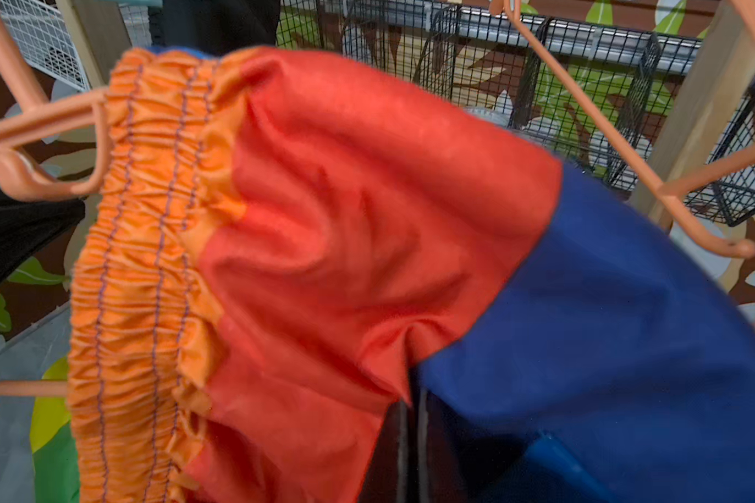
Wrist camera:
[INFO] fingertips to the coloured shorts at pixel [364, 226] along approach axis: 0.4 in
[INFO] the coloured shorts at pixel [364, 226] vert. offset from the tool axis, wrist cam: up by 1.9 in
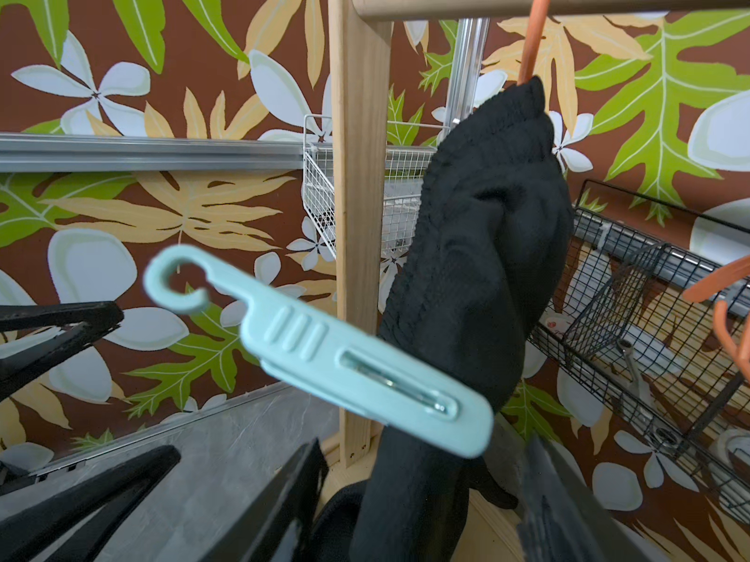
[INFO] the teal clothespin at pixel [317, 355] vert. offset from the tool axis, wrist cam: up by 1.8 in
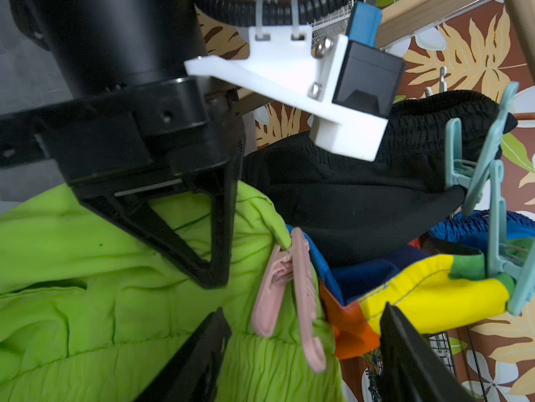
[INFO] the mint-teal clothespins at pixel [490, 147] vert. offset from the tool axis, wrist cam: up by 1.6 in
